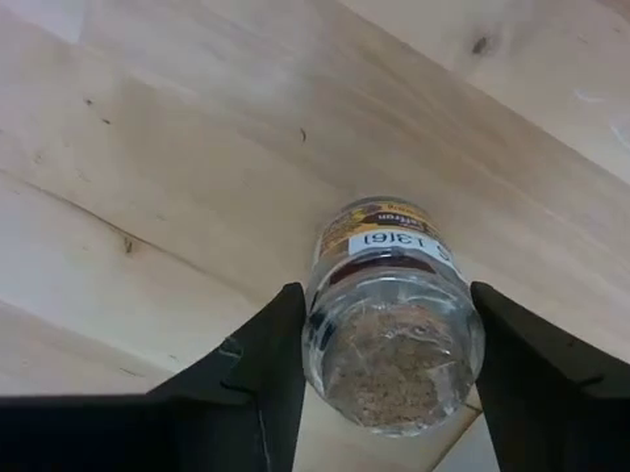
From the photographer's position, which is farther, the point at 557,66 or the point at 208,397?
the point at 557,66

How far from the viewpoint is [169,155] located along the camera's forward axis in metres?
0.13

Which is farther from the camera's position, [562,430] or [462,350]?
[462,350]

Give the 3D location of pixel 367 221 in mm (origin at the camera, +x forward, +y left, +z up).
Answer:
(111, -14, 4)

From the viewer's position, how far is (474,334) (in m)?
0.08

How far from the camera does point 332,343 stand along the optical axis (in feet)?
0.28

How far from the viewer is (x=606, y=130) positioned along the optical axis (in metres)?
0.12

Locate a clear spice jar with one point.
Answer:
(388, 309)

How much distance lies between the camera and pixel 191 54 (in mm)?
119

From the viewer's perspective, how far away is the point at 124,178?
135 millimetres

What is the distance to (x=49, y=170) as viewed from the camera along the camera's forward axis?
0.449 feet

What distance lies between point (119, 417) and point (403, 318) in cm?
5.7

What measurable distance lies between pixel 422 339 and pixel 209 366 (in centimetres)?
3.9

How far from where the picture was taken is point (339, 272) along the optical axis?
0.308 ft

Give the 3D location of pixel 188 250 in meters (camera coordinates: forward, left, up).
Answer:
(0.143, 0.041, -0.005)

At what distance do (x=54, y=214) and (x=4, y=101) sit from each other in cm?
3.5

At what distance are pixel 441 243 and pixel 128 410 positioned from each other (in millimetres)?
86

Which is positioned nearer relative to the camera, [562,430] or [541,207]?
[562,430]
